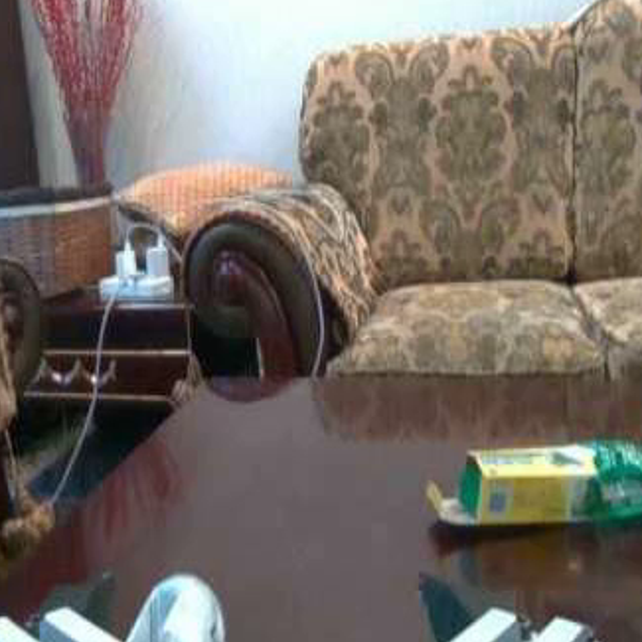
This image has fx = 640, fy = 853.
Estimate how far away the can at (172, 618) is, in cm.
39.6
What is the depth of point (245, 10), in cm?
221.4
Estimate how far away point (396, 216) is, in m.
1.824
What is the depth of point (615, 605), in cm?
44.4
